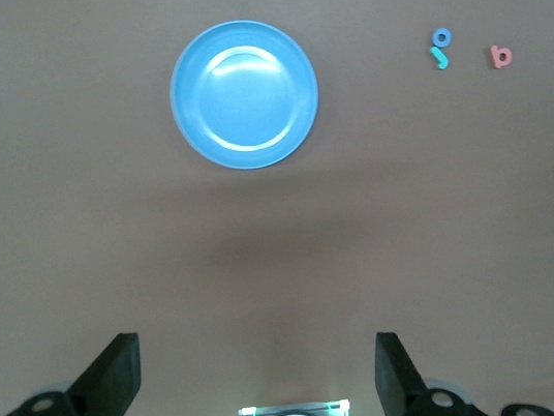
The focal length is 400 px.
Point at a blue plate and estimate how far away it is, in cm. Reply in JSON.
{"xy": [243, 82], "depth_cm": 55.6}
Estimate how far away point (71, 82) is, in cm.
55.1
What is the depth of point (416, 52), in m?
0.56
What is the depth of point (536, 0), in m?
0.55
